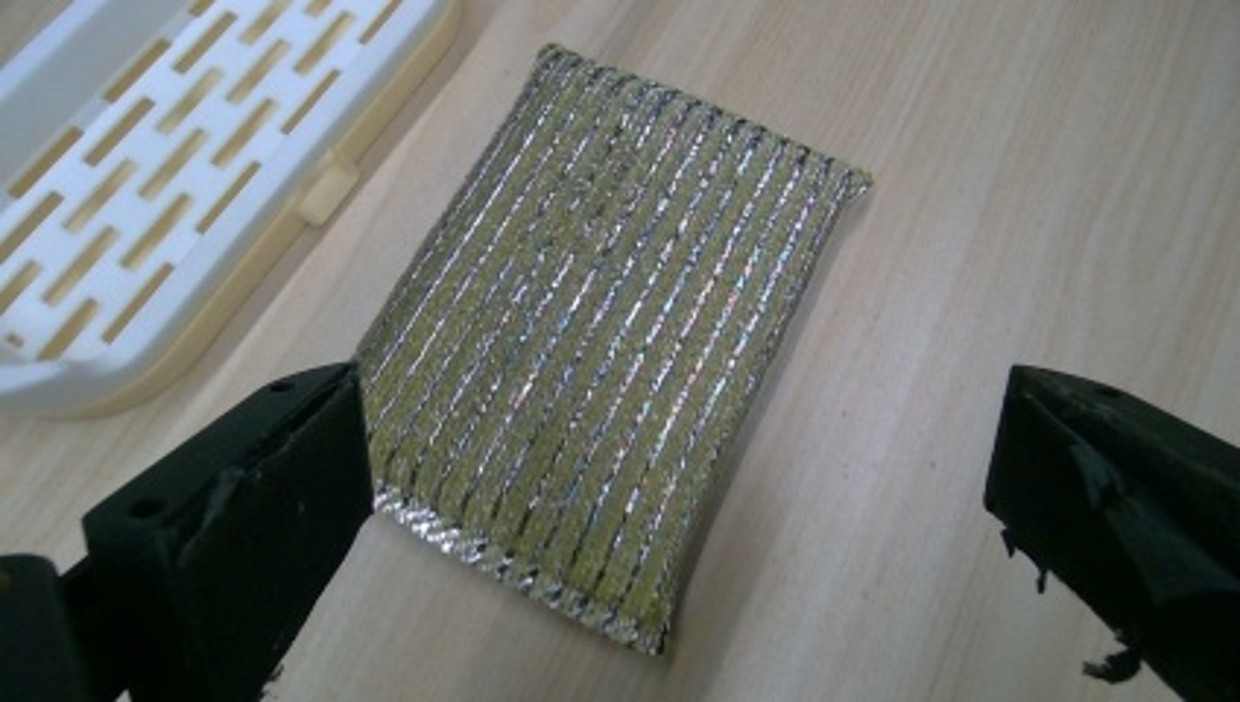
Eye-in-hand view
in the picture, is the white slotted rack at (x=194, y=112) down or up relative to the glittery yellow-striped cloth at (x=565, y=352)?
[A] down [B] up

[B]

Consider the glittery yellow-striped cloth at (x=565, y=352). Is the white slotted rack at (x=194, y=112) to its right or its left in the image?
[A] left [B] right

[A]

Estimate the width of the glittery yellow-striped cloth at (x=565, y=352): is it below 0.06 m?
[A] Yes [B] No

[B]

